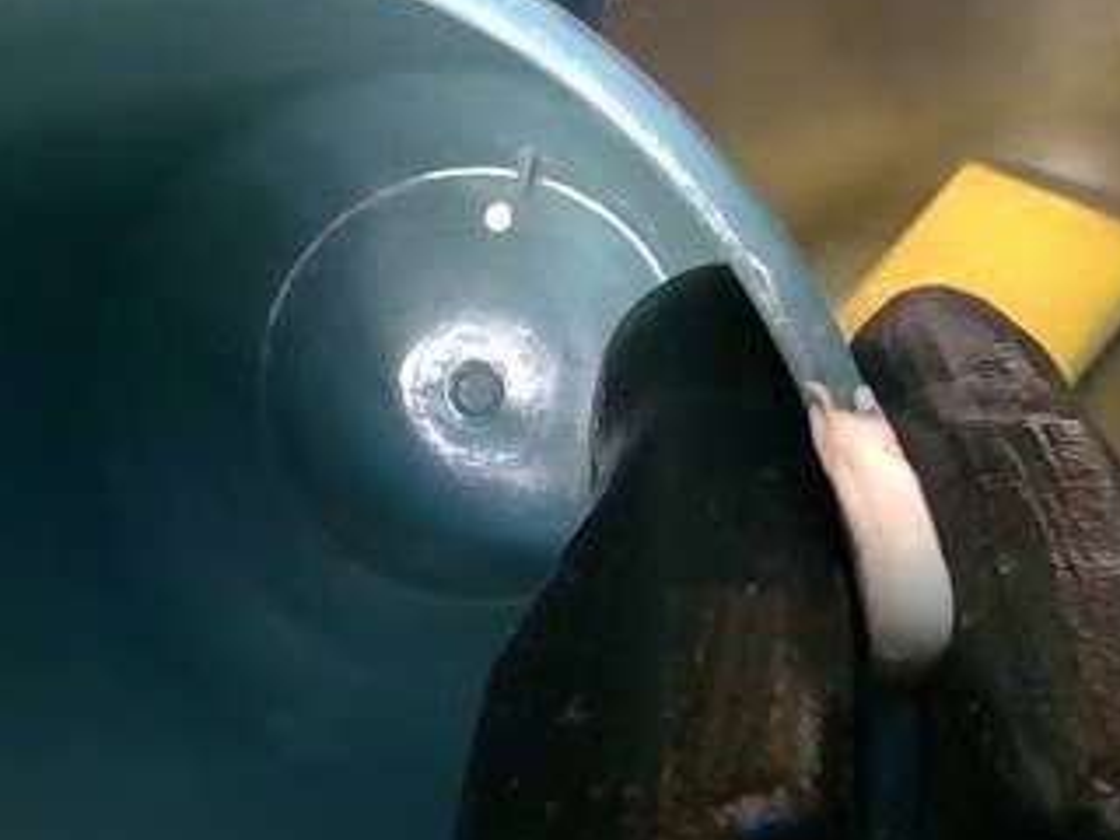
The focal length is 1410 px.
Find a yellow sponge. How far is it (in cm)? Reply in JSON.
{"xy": [999, 239], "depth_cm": 42.1}
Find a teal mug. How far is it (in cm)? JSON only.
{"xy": [110, 292], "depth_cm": 12.6}
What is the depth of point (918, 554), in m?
0.07
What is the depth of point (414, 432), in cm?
14.4
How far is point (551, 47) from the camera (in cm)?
7.1
